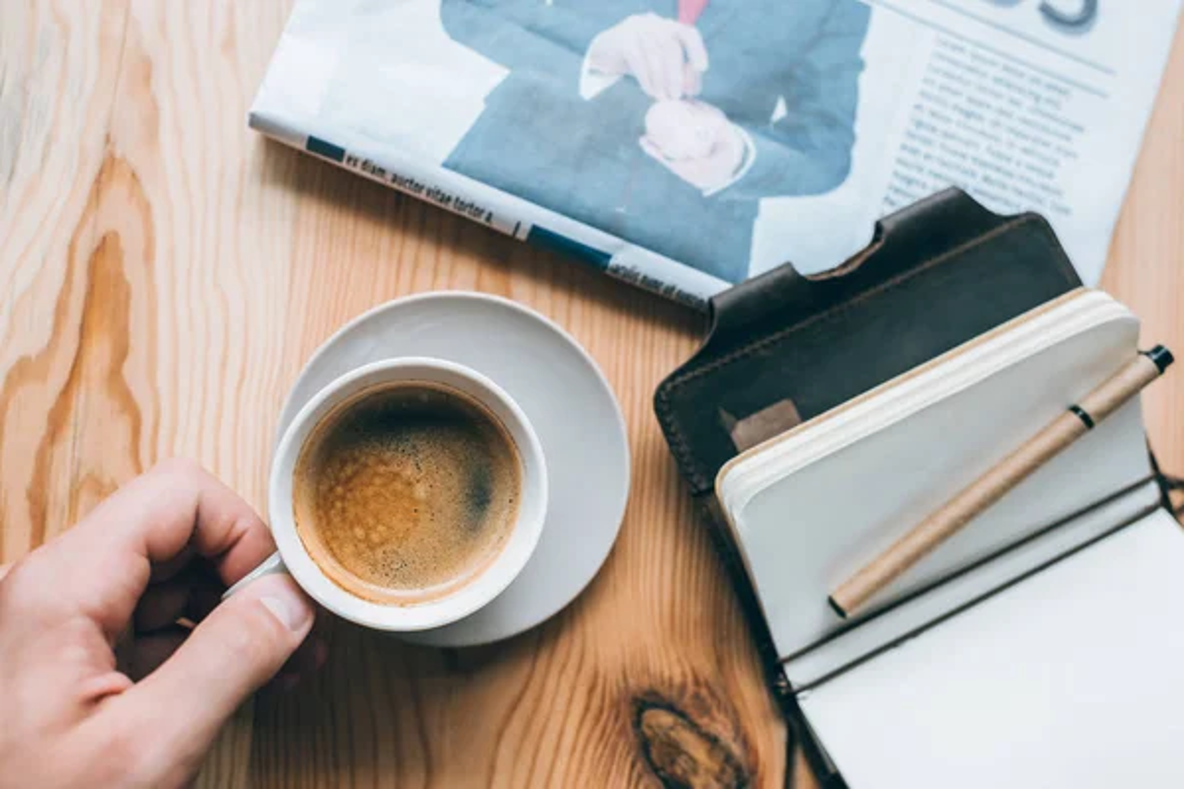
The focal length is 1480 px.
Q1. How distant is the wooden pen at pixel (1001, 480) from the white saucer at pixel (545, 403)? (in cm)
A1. 15.3

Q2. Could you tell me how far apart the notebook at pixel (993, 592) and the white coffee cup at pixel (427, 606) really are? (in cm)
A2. 19.2

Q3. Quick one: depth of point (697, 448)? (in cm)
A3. 50.0

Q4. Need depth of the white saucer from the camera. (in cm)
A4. 49.6

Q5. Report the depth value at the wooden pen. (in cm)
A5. 48.7

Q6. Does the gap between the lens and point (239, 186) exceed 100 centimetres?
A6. No.

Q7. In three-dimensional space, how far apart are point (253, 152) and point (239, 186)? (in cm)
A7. 1.3

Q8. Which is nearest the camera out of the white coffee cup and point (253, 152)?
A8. white coffee cup

